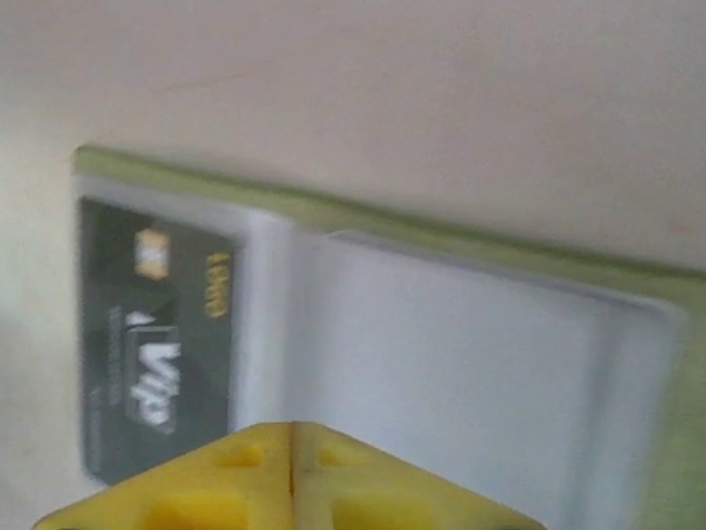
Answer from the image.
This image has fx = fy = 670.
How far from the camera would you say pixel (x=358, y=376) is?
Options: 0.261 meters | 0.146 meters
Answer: 0.146 meters
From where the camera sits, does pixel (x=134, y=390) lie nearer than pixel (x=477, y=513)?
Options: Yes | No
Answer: No
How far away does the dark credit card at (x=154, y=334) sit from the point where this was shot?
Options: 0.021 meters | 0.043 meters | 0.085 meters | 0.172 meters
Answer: 0.172 meters
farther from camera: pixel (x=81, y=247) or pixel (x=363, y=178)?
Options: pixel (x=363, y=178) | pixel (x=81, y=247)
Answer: pixel (x=81, y=247)
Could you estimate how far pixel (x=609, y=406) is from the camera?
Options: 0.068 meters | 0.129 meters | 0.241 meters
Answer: 0.129 meters
